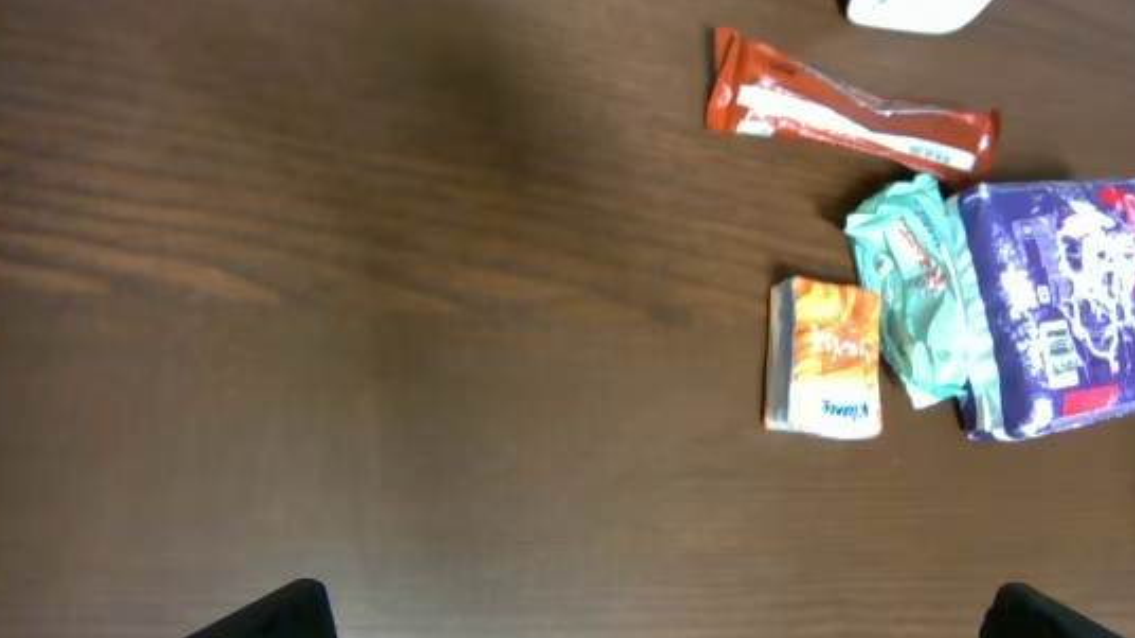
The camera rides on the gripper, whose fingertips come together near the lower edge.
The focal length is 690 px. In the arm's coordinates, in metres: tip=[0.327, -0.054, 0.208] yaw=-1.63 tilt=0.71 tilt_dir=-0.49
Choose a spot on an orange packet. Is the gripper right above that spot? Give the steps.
Orange packet: at (771, 100)
Where the gripper would land: (487, 536)
Error right in the image ~ 0.127 m
Error up in the image ~ 0.215 m
Image right, in the arm's axes = (cos(yaw), sin(yaw)) = (cos(-1.63), sin(-1.63)) = (-0.059, -0.998)
Image up, in the arm's axes = (-sin(yaw), cos(yaw)) = (0.998, -0.059)
Move = error right * image right + error up * image up = 0.127 * (-0.059, -0.998) + 0.215 * (0.998, -0.059) = (0.207, -0.139) m
Target = tip + move = (0.327, -0.054) + (0.207, -0.139) = (0.534, -0.193) m
Length of the move = sqrt(0.207**2 + (-0.139)**2) = 0.249 m
Lined up (within 0.02 m)? 0.249 >= 0.02, so no
